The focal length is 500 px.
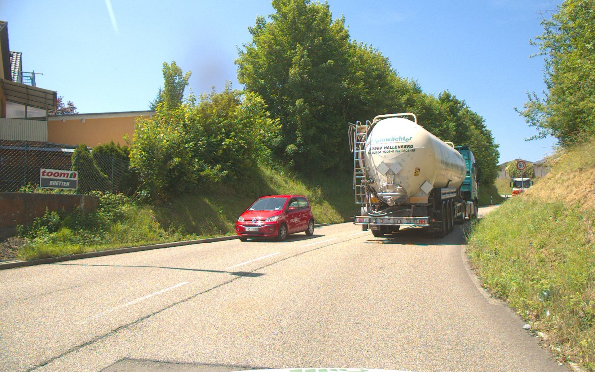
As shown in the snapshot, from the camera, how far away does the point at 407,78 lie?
5079 centimetres

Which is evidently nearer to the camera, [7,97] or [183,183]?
[183,183]

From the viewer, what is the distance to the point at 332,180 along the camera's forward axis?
1381 inches

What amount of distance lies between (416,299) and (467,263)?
413 centimetres

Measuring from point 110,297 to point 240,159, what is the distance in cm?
1549

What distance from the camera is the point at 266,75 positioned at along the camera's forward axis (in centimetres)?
3226

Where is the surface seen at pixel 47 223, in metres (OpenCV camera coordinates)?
(-6.65, 1.01, 13.06)

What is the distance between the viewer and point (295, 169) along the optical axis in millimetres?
32879

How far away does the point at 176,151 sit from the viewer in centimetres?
1928

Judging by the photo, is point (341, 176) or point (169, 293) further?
point (341, 176)

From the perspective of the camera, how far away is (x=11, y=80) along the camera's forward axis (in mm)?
24977

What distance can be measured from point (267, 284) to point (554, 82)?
12215mm

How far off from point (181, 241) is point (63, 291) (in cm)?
743

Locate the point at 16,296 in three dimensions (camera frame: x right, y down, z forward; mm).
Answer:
(-4457, 1691, 7815)

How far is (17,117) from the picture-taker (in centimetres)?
2574

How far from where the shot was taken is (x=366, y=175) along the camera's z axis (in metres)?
15.4

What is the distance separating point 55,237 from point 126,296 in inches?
231

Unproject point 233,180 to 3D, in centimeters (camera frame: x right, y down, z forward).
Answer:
(-320, -9, 2309)

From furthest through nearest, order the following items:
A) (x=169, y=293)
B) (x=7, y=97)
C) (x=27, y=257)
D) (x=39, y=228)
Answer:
(x=7, y=97)
(x=39, y=228)
(x=27, y=257)
(x=169, y=293)

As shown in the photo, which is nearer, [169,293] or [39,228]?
[169,293]

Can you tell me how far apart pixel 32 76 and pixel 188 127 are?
1336 cm

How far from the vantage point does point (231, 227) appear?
1991cm

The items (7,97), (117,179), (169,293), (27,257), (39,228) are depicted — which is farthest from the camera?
(7,97)
